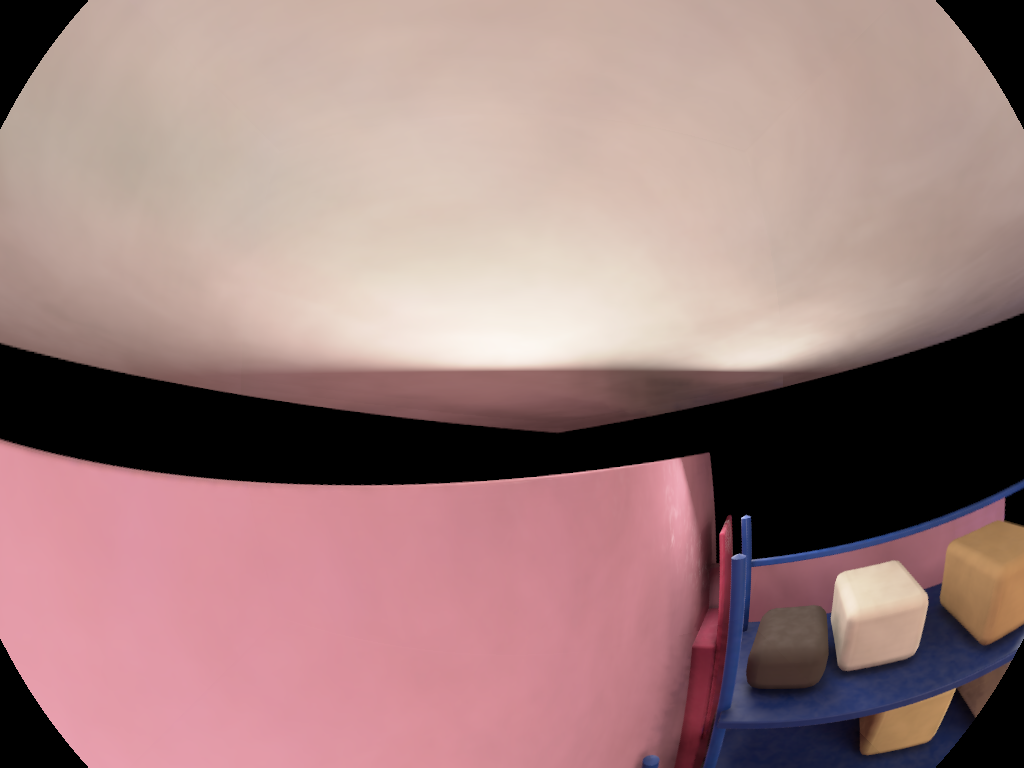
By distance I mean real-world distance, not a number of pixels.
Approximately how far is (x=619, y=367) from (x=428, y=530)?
2.759 ft

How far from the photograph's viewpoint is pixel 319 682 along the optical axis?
184mm

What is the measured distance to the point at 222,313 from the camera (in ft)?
1.594

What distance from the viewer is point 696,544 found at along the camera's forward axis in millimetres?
1246

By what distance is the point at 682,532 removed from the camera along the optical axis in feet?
3.509

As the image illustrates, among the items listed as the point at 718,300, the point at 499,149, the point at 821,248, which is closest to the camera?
the point at 499,149

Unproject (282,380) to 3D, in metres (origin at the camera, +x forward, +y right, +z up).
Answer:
(0.908, -0.714, 0.011)

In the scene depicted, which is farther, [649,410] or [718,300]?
[649,410]

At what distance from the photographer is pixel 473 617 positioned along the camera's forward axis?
1.091 ft

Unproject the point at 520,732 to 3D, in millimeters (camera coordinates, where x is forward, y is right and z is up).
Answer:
(319, 12, -509)

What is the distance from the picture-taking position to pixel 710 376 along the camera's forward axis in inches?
48.13

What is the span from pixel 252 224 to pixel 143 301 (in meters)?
0.383

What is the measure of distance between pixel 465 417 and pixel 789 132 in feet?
5.361

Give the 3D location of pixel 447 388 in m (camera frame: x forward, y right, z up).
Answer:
(1.133, -0.214, -0.015)

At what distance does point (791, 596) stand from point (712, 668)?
60.6cm

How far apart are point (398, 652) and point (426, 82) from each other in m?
0.511

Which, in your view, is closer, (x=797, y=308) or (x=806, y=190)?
(x=806, y=190)

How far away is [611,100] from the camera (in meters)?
0.222

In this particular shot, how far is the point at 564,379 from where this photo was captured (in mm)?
1120

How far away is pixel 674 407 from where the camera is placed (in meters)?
1.908

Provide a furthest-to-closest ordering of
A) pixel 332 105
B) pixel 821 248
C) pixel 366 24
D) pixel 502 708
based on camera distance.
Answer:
pixel 821 248, pixel 502 708, pixel 332 105, pixel 366 24

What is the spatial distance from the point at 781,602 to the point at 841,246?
1812mm

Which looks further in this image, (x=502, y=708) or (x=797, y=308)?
(x=797, y=308)
